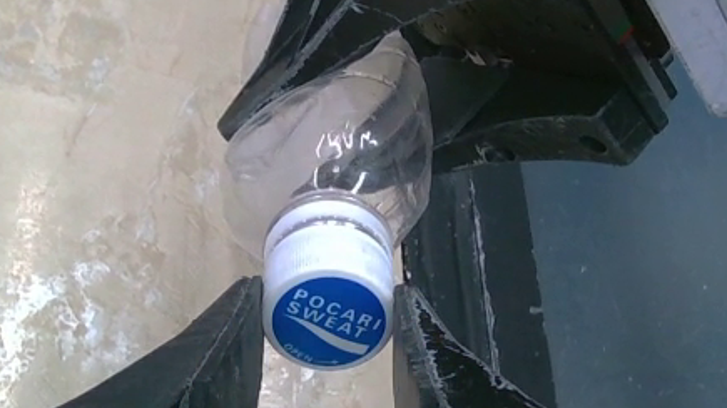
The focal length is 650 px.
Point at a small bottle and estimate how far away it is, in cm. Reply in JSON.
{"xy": [328, 168], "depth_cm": 17.2}
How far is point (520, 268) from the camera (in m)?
0.509
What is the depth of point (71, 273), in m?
0.393
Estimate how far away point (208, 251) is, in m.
0.431
